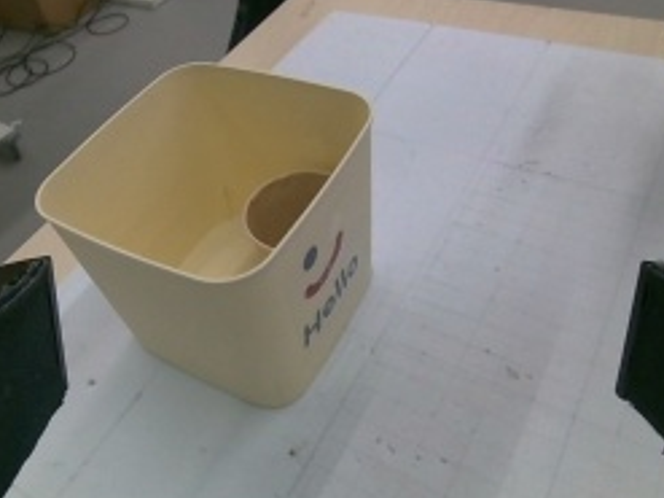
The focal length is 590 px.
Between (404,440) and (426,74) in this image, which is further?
(426,74)

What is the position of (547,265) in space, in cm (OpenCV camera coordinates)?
(15.2, 1.1, 42.9)

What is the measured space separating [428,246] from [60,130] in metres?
1.586

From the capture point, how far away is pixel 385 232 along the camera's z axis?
18.27 inches

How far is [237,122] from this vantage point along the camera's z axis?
1.343ft

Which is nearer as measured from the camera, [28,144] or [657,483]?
[657,483]

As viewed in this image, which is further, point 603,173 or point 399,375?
point 603,173

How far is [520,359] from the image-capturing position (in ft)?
1.254

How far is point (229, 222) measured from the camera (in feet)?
1.584

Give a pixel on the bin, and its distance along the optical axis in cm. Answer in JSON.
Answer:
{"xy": [224, 262], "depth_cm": 45.6}

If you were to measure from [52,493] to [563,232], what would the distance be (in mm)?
393

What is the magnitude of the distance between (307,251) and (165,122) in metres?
0.161

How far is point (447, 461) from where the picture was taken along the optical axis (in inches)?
13.50

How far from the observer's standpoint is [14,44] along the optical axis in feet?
6.892

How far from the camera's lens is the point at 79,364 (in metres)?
0.407

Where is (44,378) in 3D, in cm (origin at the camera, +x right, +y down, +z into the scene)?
(-4.3, 1.9, 8.3)

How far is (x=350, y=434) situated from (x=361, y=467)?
0.021 m

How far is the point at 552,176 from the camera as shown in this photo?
48.7cm
